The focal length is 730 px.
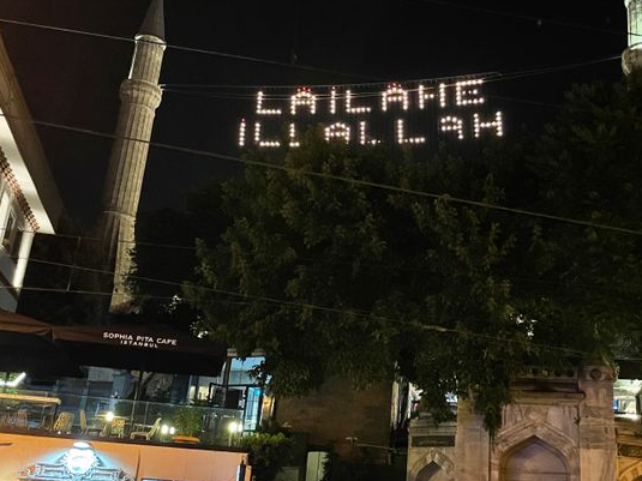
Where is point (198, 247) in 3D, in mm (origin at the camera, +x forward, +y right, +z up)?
(22551, -3676, -213)

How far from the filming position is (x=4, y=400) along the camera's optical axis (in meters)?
15.0

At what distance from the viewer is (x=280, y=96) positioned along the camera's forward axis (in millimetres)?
18236

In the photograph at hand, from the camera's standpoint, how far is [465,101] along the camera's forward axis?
18.4 m

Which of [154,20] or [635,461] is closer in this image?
[635,461]

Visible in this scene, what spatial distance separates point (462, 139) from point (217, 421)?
9602mm

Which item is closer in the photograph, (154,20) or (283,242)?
(283,242)

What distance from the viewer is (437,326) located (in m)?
17.9

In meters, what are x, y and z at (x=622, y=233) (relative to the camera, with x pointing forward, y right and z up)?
(17.01, 7.23, 0.17)

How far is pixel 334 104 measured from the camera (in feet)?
60.2

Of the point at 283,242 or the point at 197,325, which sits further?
the point at 197,325

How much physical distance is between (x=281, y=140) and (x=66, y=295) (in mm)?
26803

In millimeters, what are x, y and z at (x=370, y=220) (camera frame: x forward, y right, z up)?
(18673, 1275, 525)

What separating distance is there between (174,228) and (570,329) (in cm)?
2232

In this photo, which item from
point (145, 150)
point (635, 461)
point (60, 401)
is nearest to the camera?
point (60, 401)

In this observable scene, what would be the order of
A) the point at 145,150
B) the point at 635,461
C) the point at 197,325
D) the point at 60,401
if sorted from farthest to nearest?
1. the point at 145,150
2. the point at 197,325
3. the point at 635,461
4. the point at 60,401

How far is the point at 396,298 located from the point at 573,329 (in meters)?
4.70

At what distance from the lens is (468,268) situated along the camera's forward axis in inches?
698

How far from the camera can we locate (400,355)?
71.9 feet

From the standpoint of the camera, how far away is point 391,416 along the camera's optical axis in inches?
1182

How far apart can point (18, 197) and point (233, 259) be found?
13724 mm

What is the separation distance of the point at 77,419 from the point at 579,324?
39.4 ft

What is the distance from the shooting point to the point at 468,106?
18767 mm
